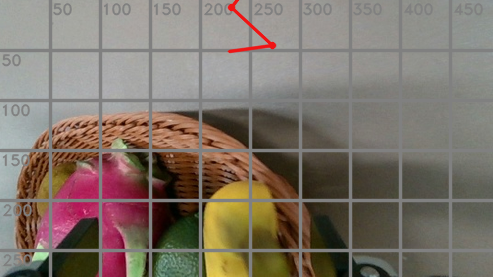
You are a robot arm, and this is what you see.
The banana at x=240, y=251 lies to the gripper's right.
